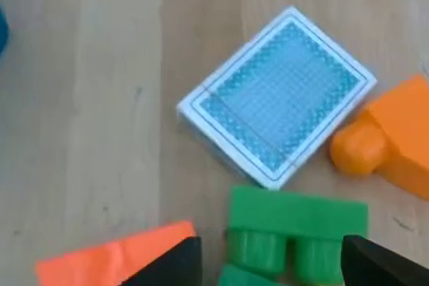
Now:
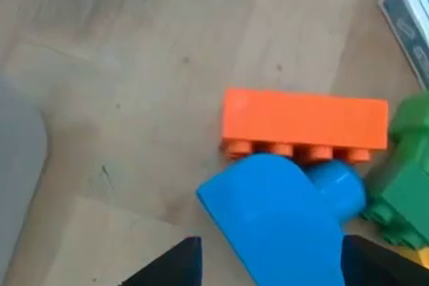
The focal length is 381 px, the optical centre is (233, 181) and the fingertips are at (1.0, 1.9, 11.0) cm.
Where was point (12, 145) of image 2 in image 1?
out of view
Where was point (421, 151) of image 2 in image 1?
[241, 250]
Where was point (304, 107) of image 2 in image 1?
[115, 252]
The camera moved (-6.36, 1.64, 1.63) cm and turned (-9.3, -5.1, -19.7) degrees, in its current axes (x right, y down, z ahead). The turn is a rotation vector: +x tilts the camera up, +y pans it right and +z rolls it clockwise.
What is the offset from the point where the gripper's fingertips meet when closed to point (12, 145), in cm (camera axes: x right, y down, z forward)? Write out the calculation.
In image 1: out of view, so can't triangulate
Estimated depth ~ 12.9 cm
Right of the camera = (x - centre x) * depth / focal length = (12 - 233) * 12.9 / 381 = -7.5 cm
Down from the camera = (y - centre y) * depth / focal length = (145 - 181) * 12.9 / 381 = -1.2 cm
Offset = (right, down, depth) - fingertips = (-7.5, -1.2, 12.9) - (1.0, 1.9, 11.0) = (-8.5, -3.1, 1.9) cm
Between the fingers? no
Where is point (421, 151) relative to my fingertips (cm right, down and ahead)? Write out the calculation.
In image 1: (241, 250)
Lens distortion: small
Corrected for the turn = (241, 250) rotated by (9.3, 5.1, 19.7) degrees = (261, 193)
Shift in x = 261 - 421 = -160 px
Pixels from centre = 261 - 233 = 28 px
Depth = (focal length * move right - pixels from centre * move ahead) / shift = (381 * (-6.36) - 28 * 1.63) / (-160) = (-2423.16 - 45.64) / (-160) = -2468.8 / (-160) = 15.4 cm
Right of the camera = (x - centre x) * depth / focal length = (421 - 233) * 15.4 / 381 = 7.6 cm
Down from the camera = (y - centre y) * depth / focal length = (151 - 181) * 15.4 / 381 = -1.2 cm
Offset = (right, down, depth) - fingertips = (7.6, -1.2, 15.4) - (1.0, 1.9, 11.0) = (6.6, -3.1, 4.4) cm
Between the fingers? no
